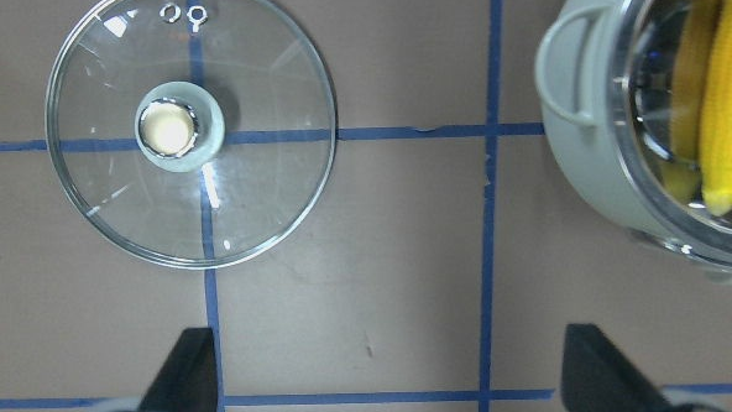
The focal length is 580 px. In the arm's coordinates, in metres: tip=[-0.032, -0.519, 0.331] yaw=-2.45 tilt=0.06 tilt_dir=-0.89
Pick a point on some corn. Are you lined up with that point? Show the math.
Corn: at (711, 129)
Where the gripper would land: (369, 192)
Gap right in the picture ≈ 0.232 m
Gap up in the picture ≈ 0.050 m
Picture right, in the arm's axes = (cos(yaw), sin(yaw)) = (cos(-2.45), sin(-2.45)) = (-0.770, -0.638)
Picture up, in the arm's axes = (-sin(yaw), cos(yaw)) = (0.638, -0.770)
Move = gap right × picture right + gap up × picture up = 0.232 × (-0.770, -0.638) + 0.050 × (0.638, -0.770) = (-0.147, -0.187) m
Goal = tip + move = (-0.032, -0.519) + (-0.147, -0.187) = (-0.179, -0.706) m
Distance to move = √((-0.147)² + (-0.187)²) = 0.238 m
Lined up (within 0.02 m)? 0.238 ≥ 0.02, so no
